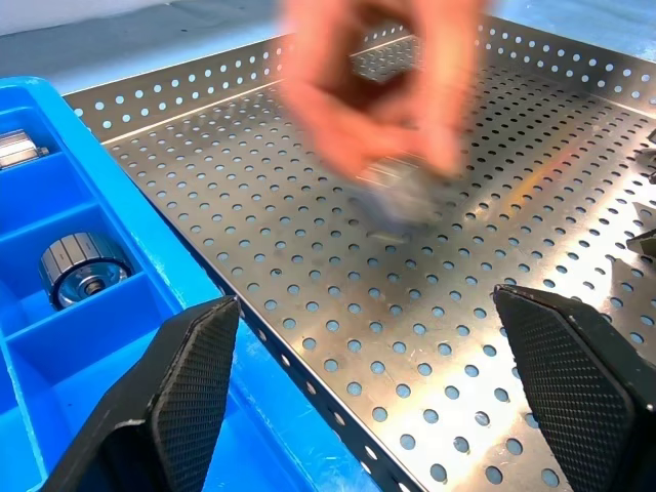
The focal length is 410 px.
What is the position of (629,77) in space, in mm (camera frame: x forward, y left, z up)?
(381, -285, 162)

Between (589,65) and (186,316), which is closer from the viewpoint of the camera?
(186,316)

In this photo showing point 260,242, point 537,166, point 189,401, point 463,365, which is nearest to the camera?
point 189,401

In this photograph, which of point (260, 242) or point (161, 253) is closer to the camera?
point (161, 253)

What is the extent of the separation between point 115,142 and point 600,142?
42.3 centimetres

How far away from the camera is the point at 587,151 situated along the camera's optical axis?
347 millimetres

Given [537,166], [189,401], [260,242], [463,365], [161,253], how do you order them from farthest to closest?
[537,166] > [260,242] > [463,365] > [161,253] > [189,401]

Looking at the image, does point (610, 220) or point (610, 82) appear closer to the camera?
point (610, 220)

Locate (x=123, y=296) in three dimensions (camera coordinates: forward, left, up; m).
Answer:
(0.167, 0.085, -0.020)

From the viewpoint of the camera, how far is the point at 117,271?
7.31 inches

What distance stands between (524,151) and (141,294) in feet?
1.048

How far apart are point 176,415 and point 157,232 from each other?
11.0cm

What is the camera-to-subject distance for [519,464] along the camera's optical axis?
0.181m

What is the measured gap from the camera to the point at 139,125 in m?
0.360

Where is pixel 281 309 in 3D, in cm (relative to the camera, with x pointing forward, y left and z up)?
(23.6, 2.7, -3.5)

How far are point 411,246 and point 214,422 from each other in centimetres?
20.5

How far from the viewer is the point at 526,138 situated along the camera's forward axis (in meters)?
0.360

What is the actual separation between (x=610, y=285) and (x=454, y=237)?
0.097m

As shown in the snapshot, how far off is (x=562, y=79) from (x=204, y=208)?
0.387 meters

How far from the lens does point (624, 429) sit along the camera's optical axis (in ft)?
0.200

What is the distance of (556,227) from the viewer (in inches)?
11.20

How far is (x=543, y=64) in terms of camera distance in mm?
429

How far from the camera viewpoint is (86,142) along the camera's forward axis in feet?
0.651
